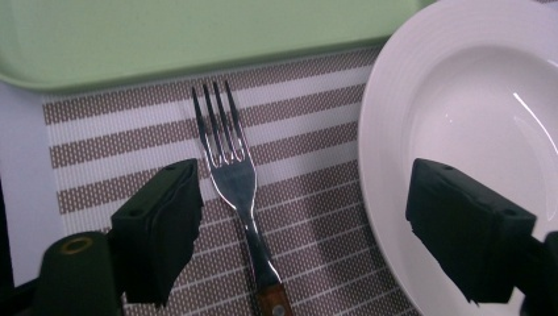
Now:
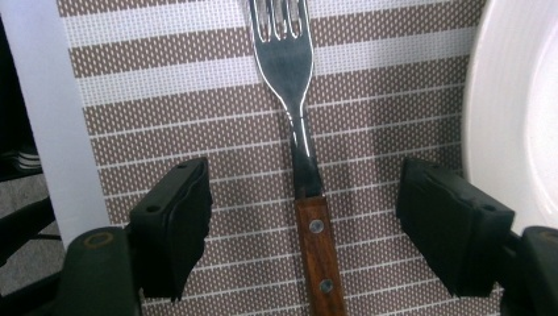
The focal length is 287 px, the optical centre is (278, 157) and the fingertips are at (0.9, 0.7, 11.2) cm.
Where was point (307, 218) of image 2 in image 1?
[269, 305]
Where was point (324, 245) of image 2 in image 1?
out of view
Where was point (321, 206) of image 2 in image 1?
[280, 291]
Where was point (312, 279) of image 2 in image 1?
out of view
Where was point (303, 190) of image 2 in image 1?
[263, 278]
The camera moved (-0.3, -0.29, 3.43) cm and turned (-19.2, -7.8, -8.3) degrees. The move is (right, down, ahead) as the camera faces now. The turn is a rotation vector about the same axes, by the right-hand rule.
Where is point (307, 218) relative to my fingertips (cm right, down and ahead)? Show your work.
Match in image 1: (269, 305)
Lens distortion: small
Corrected for the turn = (269, 305) rotated by (19.2, 7.8, 8.3) degrees = (295, 198)
Parallax in y = 198 − 218 = -20 px
Pixels from centre = 198 − 157 = 41 px
Depth = (focal length × move down − pixels from centre × move ahead) / parallax = (287 × (-0.29) − 41 × 3.43) / (-20) = (-83.23 − 140.63) / (-20) = -223.86 / (-20) = 11.2 cm
Right of the camera = (x − centre x) × depth / focal length = (307 − 278) × 11.2 / 287 = 1.1 cm
Down from the camera = (y − centre y) × depth / focal length = (218 − 157) × 11.2 / 287 = 2.4 cm
From the fingertips = (right, down, depth) − fingertips = (1.1, 2.4, 11.2) − (0.9, 0.7, 11.2) = (0.2, 1.7, 0.0) cm
Between the fingers? maybe
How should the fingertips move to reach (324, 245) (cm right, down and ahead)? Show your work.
Match in image 1: out of view, so can't triangulate
Estimated depth ≈ 11.9 cm
Right of the camera = (x − centre x) × depth / focal length = (324 − 278) × 11.9 / 287 = 1.9 cm
Down from the camera = (y − centre y) × depth / focal length = (245 − 157) × 11.9 / 287 = 3.6 cm
From the fingertips = (right, down, depth) − fingertips = (1.9, 3.6, 11.9) − (0.9, 0.7, 11.2) = (1.0, 2.9, 0.7) cm
Between the fingers? no
